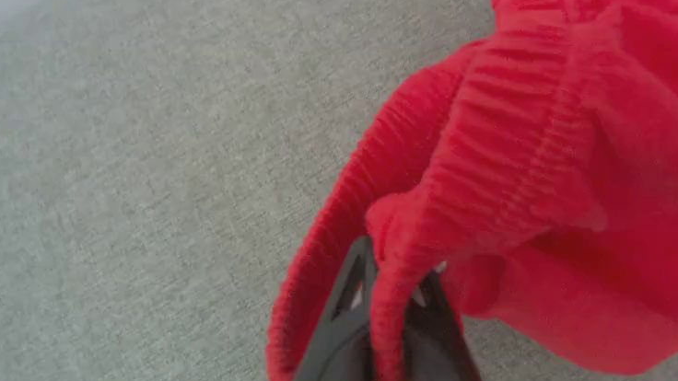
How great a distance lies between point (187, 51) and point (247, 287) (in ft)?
0.392

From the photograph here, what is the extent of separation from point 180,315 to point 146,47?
0.133 m

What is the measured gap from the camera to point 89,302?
7.71 inches

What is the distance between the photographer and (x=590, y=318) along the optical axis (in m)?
0.116

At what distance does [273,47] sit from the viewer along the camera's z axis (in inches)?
8.25

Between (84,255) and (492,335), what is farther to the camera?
(84,255)

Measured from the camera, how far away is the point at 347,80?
0.192 m

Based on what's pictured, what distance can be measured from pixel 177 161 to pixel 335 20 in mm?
93

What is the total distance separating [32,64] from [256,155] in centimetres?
15.0

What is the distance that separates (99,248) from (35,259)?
1.29 inches

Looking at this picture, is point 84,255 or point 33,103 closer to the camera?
point 84,255

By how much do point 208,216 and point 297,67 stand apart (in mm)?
73

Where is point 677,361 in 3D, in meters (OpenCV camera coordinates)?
(0.109, 0.056, 0.132)

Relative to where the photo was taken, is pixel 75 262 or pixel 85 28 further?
pixel 85 28

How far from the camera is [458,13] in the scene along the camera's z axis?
7.37 inches

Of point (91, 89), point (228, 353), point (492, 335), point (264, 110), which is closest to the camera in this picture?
point (492, 335)

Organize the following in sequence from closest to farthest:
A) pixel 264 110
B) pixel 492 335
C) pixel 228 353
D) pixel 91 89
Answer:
pixel 492 335 < pixel 228 353 < pixel 264 110 < pixel 91 89

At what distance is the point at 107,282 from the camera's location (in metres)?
0.196

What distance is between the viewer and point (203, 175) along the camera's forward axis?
19.8 cm

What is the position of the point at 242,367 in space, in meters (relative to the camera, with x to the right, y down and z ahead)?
(-0.034, 0.063, 0.168)

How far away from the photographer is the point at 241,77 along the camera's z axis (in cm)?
20.9

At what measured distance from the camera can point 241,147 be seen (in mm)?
196

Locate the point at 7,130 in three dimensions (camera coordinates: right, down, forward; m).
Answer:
(-0.163, -0.030, 0.243)
